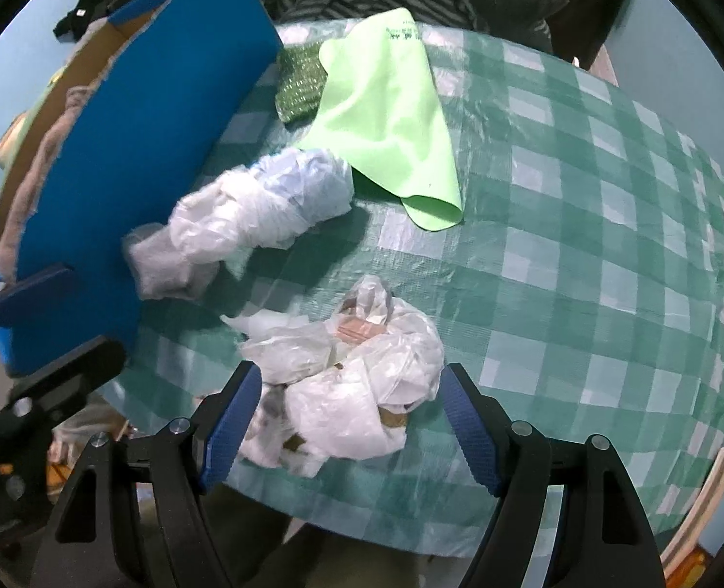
**Please tell me the depth of pixel (183, 200) as seen from the camera. I need it in centimetres. No need to be exact. Say it as you would aloud.**
Twelve centimetres.

**Please tell me the depth of pixel (195, 263) as seen from the camera. I need it in centimetres. No need to be exact. Say it as you would aloud.**
Fourteen centimetres.

**Please tell me the depth of pixel (300, 310) as seen from the camera. I need it in centimetres. No need to be exact. Say it as you would aloud.**
Sixteen centimetres.

**Please tell me the depth of pixel (423, 452) as seen from the camera. I need it in centimetres. No need to be exact. Say it as you would aloud.**
Fourteen centimetres.

